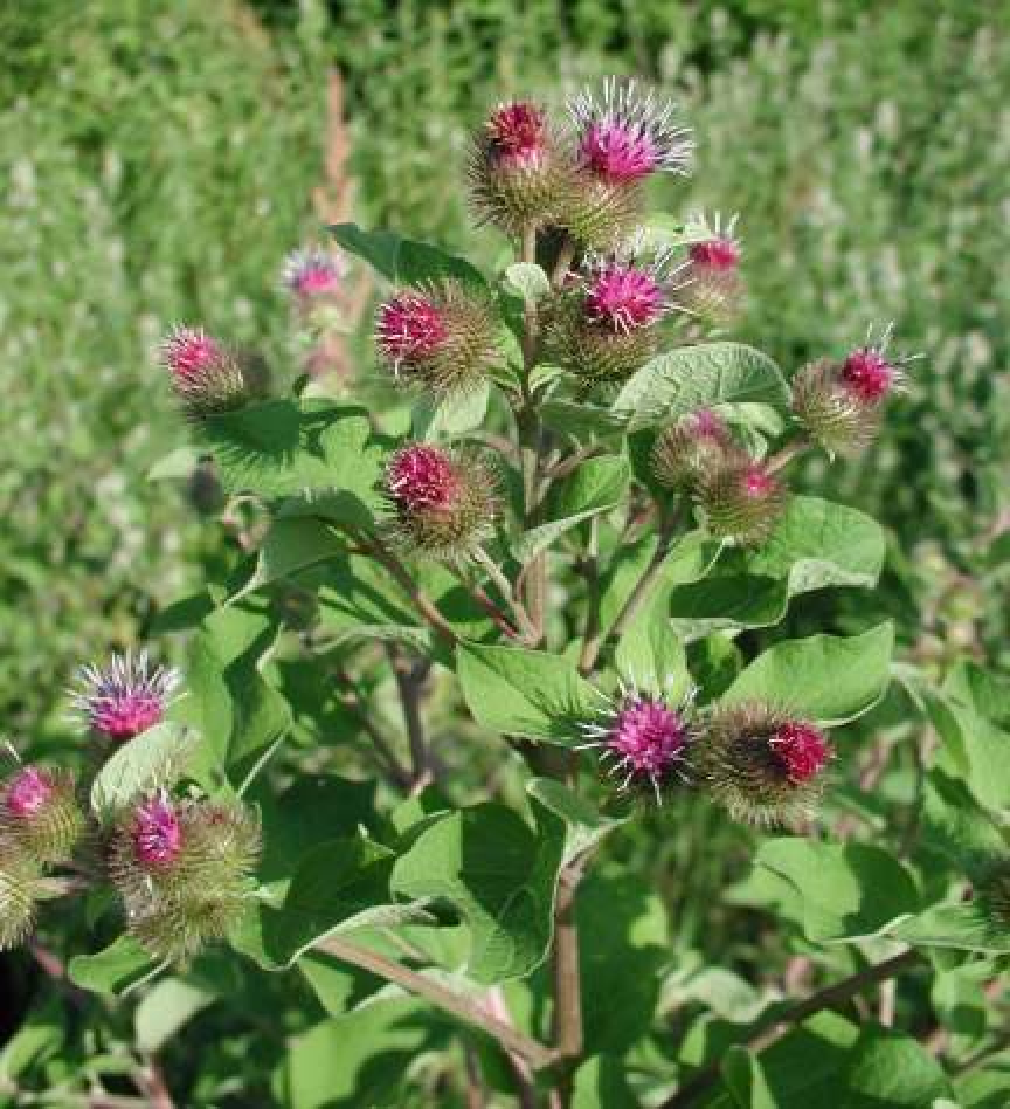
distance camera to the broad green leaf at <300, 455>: 46 centimetres.
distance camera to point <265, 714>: 47 centimetres.
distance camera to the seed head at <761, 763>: 43 centimetres.
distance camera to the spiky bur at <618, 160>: 46 centimetres.
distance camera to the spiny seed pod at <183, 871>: 43 centimetres.
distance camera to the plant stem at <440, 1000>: 49 centimetres.
